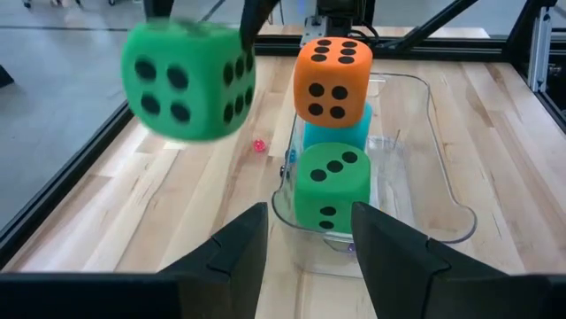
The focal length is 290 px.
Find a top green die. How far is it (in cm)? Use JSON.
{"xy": [187, 65], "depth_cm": 18.2}
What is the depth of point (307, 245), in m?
0.334
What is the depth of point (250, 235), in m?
0.076
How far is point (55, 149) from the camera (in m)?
1.941
